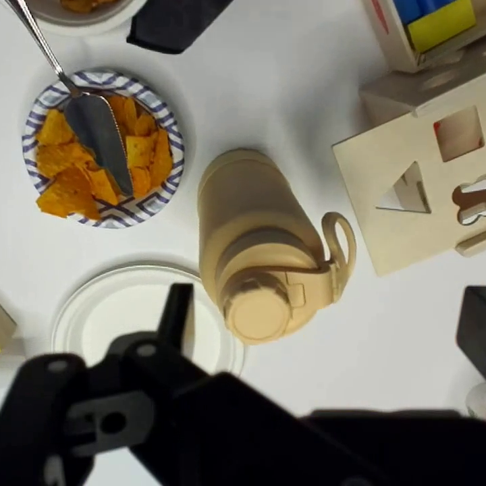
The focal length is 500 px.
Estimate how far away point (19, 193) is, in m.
0.515
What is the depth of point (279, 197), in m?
0.368
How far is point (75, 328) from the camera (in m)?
0.575
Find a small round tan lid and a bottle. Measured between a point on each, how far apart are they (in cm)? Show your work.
Small round tan lid: at (258, 314), depth ≈ 29.1 cm
Bottle: at (271, 277), depth ≈ 29.7 cm
Offset in the image plane ≈ 2.3 cm
Depth offset = 29.7 − 29.1 = 0.6 cm
Straight-line distance = √(offset in the image plane² + depth offset²) = √(2.3² + 0.6²) = 2.4 cm
